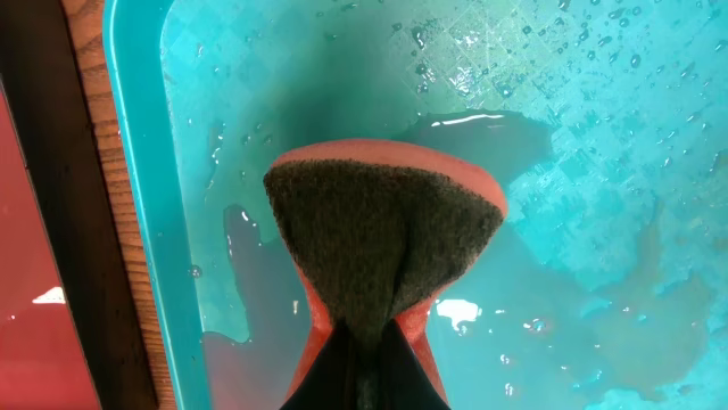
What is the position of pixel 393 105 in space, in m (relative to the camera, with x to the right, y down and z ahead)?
(0.012, -0.043, 0.159)

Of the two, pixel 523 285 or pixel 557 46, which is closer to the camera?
pixel 557 46

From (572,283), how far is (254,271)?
161 mm

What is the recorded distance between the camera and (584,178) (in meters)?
0.165

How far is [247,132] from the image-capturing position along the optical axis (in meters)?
0.166

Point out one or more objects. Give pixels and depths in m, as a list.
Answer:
- wet tray (138,171): 0.160 m
- orange sponge (387,232): 0.085 m
- tray floor (592,149): 0.160 m

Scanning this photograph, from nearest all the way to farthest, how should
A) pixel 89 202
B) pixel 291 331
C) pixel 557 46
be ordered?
pixel 557 46 → pixel 89 202 → pixel 291 331

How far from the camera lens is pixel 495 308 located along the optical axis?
0.191m

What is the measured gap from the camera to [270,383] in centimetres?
21.7

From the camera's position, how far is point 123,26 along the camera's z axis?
0.465 feet

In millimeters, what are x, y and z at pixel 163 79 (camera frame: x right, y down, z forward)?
(-88, -55, 159)

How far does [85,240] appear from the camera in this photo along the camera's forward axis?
165 mm

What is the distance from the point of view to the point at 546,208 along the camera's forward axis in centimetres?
17.1

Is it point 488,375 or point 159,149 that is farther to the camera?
point 488,375

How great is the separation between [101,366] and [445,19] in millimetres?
220

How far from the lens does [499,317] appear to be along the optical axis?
193 millimetres

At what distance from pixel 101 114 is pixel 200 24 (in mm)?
64

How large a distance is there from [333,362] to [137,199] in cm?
13.9
